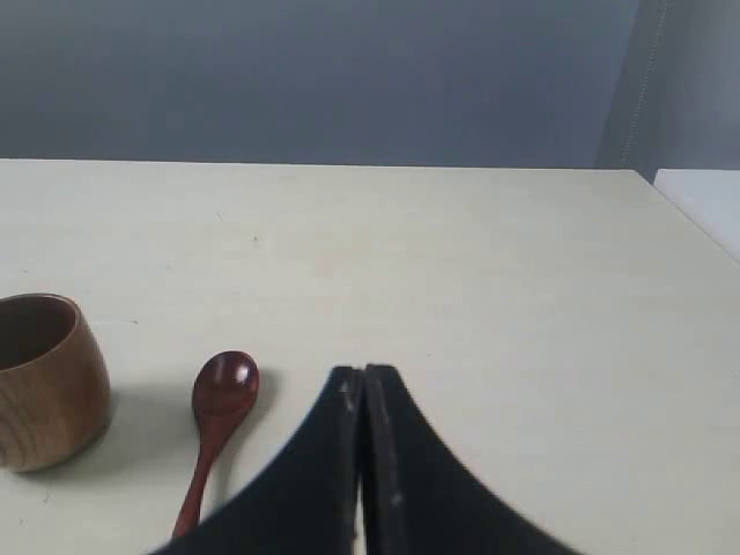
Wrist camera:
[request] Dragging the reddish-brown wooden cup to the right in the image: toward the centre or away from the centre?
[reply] Toward the centre
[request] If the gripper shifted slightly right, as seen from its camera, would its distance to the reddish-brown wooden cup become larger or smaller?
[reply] Larger
